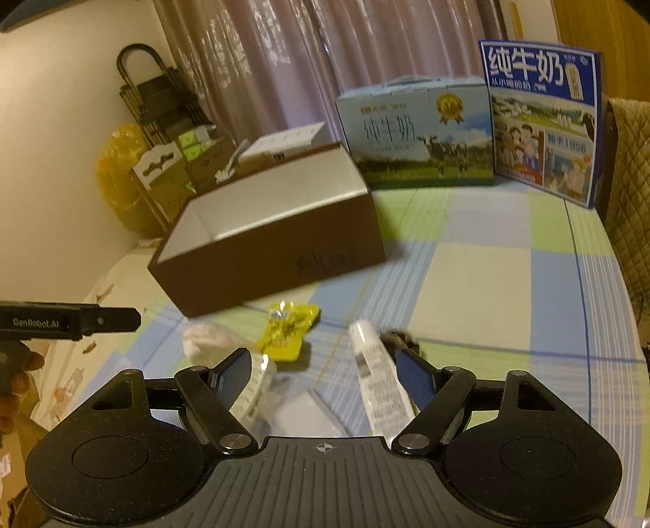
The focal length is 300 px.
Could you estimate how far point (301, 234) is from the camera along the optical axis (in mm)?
390

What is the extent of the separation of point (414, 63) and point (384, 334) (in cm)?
139.0

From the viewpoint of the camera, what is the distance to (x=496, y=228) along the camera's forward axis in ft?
1.360

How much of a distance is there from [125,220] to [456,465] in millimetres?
1952

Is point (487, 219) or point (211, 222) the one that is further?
point (211, 222)

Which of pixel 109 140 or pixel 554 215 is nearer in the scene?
pixel 554 215

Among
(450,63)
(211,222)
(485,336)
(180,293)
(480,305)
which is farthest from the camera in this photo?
(450,63)

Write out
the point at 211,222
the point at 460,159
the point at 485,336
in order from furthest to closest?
the point at 211,222 > the point at 460,159 > the point at 485,336

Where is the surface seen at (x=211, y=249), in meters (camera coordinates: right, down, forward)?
(-0.152, -0.043, 0.390)

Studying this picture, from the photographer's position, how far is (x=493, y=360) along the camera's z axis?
0.906ft

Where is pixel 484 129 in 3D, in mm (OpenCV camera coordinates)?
(276, -261, 424)

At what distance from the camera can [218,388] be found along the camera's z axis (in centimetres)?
9.1

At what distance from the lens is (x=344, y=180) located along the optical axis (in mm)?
594

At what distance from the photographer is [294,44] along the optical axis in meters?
1.218

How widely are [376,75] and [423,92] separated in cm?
104.1

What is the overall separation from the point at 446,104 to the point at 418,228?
22.3 cm

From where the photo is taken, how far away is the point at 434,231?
0.455 meters

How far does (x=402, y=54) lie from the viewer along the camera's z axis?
1096 millimetres

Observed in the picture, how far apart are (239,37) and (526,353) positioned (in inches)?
73.52

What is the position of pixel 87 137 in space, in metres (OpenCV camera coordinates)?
(-1.331, -0.804, 1.172)

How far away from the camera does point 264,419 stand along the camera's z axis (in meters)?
0.300

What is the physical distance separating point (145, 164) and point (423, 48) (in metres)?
1.475

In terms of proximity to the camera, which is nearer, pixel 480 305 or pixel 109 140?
pixel 480 305
